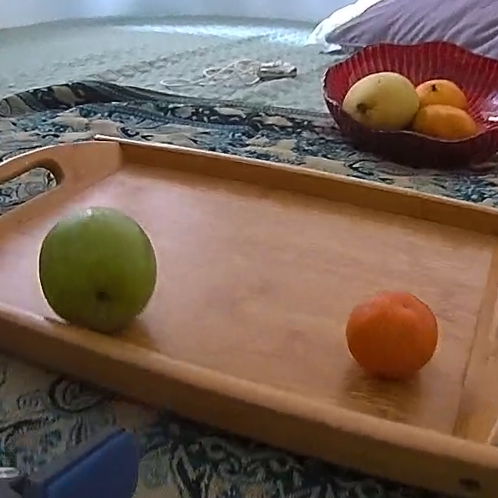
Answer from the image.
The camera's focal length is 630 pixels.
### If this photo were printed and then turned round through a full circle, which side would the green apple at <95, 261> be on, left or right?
left

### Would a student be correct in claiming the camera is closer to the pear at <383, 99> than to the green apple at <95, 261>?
no

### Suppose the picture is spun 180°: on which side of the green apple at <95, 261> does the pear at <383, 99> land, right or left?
left

